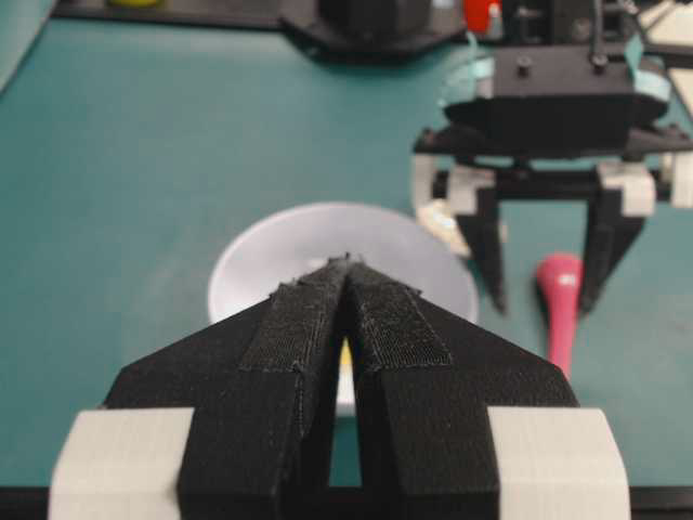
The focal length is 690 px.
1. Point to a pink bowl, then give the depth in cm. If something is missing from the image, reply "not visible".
not visible
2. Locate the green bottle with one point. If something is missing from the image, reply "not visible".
not visible
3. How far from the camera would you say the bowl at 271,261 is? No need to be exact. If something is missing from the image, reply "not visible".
31 cm
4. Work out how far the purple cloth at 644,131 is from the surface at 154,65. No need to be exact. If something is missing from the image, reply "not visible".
not visible
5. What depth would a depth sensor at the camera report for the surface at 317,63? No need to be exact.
51 cm
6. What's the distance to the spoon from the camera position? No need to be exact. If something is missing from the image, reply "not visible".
31 cm
